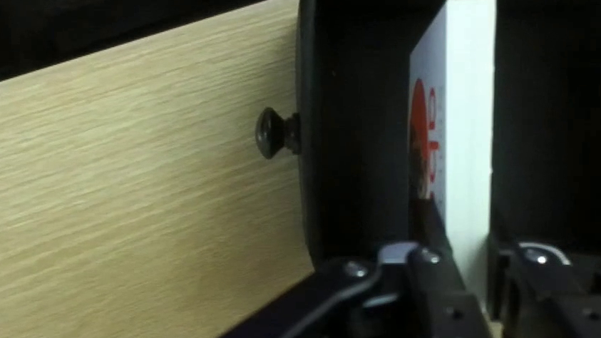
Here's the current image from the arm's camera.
The spot at (431, 261) is how far from the camera? Answer in meters.
0.123 metres

The knob located at (270, 133) is how far from the camera? Answer in meters.
0.236 metres

The spot at (540, 34) is how far from the camera? Answer in meters.
0.271 metres

The spot at (40, 224) is how far from the camera? Answer in meters.
0.283 metres

The spot at (182, 154) is how far from the camera? Answer in meters.
0.281 metres

The spot at (31, 277) is how far from the camera? Answer in meters.
0.284 metres

Guess how far the spot at (78, 80) is from the lens. Answer in meters.
0.282 metres

What depth would a depth sensor at the camera report for the spot at (397, 163)? Answer in meters.
0.273 metres

